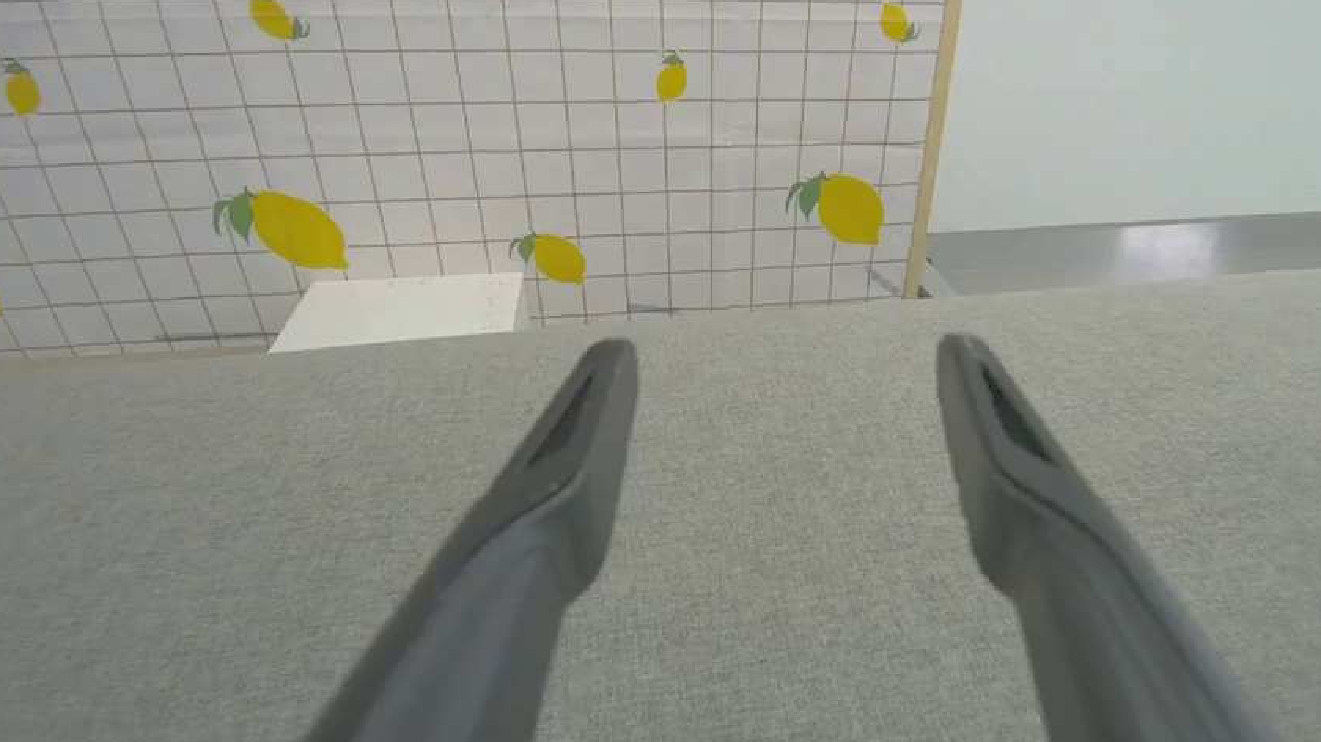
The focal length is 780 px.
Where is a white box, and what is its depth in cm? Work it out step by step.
Pixel: (400, 312)
Edge pixels: (290, 317), (520, 296)
Span in pixels = sqrt((520 - 290)^2 + (317 - 296)^2) = 231 px
Physical span ≈ 23.1 cm
Depth = focal length * physical span / span in pixels = 780 * 23.1 / 231 = 78.0 cm
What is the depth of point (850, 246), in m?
0.948
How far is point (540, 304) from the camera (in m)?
0.908
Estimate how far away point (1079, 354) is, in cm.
35.9
